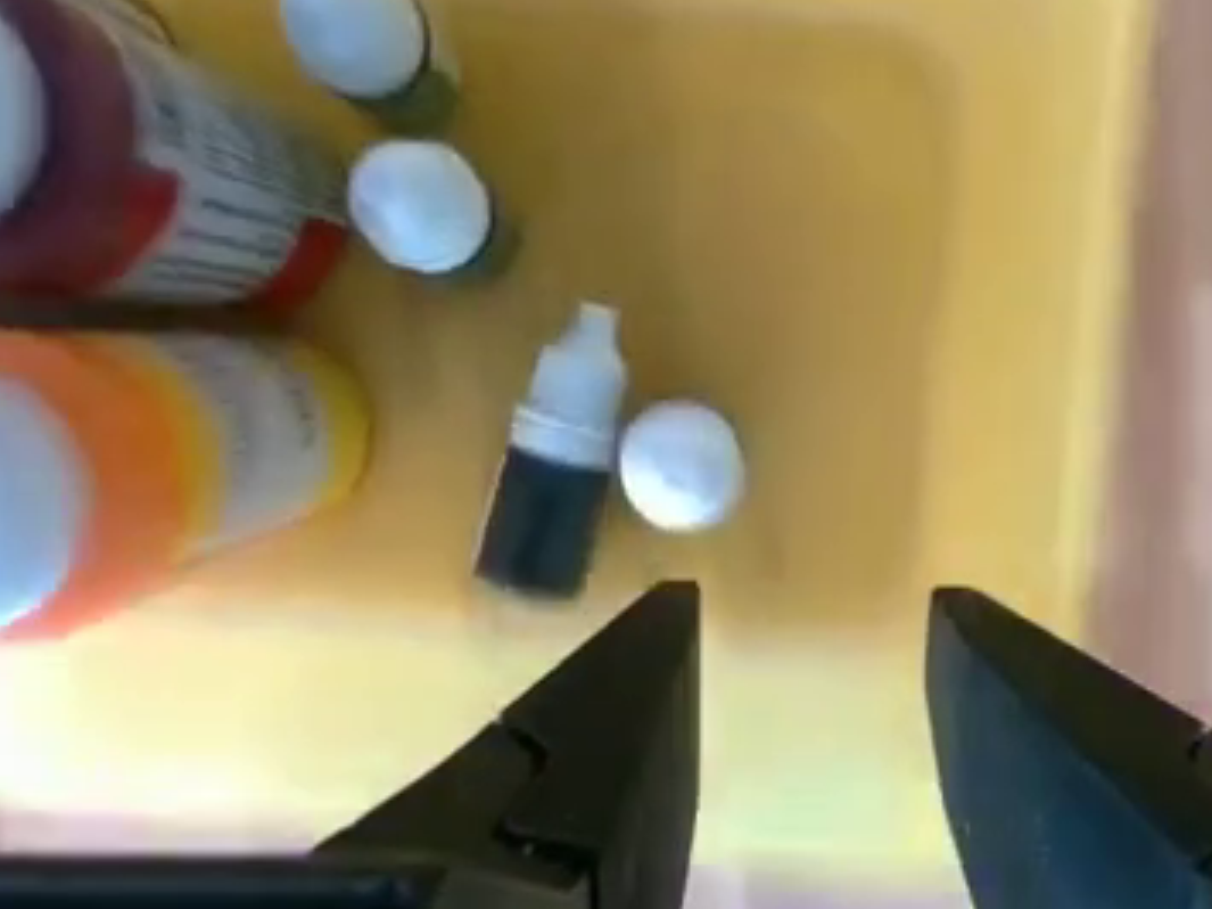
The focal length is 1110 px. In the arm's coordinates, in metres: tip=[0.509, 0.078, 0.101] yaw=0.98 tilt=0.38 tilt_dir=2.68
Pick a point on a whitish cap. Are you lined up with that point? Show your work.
Whitish cap: at (681, 463)
Where the gripper would land: (817, 573)
Gap right in the image ≈ -0.020 m
Gap up in the image ≈ 0.019 m
Image right, in the arm's axes = (cos(yaw), sin(yaw)) = (cos(0.98), sin(0.98)) = (0.557, 0.830)
Image up, in the arm's axes = (-sin(yaw), cos(yaw)) = (-0.830, 0.557)
Move = gap right × image right + gap up × image up = -0.020 × (0.557, 0.830) + 0.019 × (-0.830, 0.557) = (-0.027, -0.006) m
New position = tip + move = (0.509, 0.078) + (-0.027, -0.006) = (0.482, 0.072) m
Length of the move = √((-0.027)² + (-0.006)²) = 0.028 m
Lined up (within 0.02 m)? 0.028 ≥ 0.02, so no
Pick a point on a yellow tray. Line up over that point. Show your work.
Yellow tray: at (797, 25)
Where the gripper would land: (817, 573)
Gap right in the image ≈ -0.002 m
Gap up in the image ≈ 0.095 m
Image right, in the arm's axes = (cos(yaw), sin(yaw)) = (cos(0.98), sin(0.98)) = (0.557, 0.830)
Image up, in the arm's axes = (-sin(yaw), cos(yaw)) = (-0.830, 0.557)
Move = gap right × image right + gap up × image up = -0.002 × (0.557, 0.830) + 0.095 × (-0.830, 0.557) = (-0.080, 0.051) m
New position = tip + move = (0.509, 0.078) + (-0.080, 0.051) = (0.429, 0.129) m
Length of the move = √((-0.080)² + 0.051²) = 0.095 m
Lined up before moving (within 0.02 m)? 0.095 ≥ 0.02, so no
